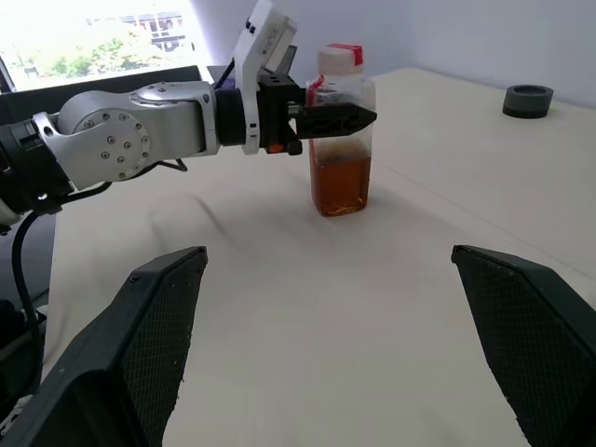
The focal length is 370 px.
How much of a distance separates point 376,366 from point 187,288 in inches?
7.80

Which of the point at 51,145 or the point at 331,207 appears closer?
the point at 51,145

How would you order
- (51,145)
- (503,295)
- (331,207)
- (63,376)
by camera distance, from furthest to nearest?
(331,207) > (51,145) > (503,295) > (63,376)

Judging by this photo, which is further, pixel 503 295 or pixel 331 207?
pixel 331 207

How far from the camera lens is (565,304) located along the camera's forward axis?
0.07 m

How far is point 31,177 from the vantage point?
26.0 cm

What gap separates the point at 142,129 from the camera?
26.7 centimetres

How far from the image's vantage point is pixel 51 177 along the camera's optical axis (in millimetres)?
265

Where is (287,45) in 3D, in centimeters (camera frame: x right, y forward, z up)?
(-0.7, 27.9, 13.7)

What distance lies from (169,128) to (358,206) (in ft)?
0.68

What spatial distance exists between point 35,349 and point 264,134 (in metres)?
0.26

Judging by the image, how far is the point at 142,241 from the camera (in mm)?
393

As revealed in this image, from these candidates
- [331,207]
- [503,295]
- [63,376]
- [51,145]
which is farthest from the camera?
[331,207]

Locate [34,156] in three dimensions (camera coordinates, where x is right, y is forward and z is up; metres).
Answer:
(-0.184, 0.255, 0.048)

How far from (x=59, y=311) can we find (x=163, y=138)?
184mm

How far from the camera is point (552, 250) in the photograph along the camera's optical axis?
1.068 feet

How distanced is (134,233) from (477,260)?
388mm

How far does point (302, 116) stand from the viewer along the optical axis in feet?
1.00

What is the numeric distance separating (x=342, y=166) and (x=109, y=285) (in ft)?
0.82

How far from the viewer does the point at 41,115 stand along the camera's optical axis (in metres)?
0.26

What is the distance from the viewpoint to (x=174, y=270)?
8.0 centimetres

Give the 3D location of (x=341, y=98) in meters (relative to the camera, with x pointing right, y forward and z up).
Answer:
(0.039, 0.313, 0.108)
